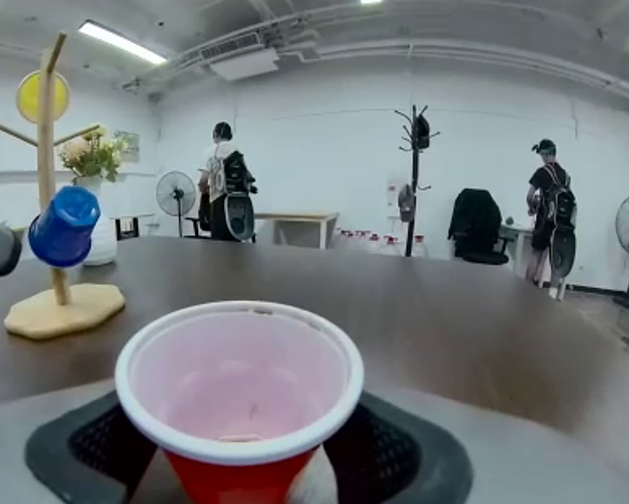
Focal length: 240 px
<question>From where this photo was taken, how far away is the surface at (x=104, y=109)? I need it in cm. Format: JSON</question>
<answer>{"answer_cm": 261.4}</answer>
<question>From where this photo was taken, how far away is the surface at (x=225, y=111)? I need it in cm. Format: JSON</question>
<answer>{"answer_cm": 345.1}</answer>
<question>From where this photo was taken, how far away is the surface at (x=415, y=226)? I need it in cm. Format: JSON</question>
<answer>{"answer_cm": 309.4}</answer>
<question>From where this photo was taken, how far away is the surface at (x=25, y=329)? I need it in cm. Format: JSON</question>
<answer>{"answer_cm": 13.1}</answer>
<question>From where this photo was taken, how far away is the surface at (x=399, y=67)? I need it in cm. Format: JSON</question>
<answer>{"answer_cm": 281.8}</answer>
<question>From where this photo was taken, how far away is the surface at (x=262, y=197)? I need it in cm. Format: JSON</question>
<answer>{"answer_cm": 354.2}</answer>
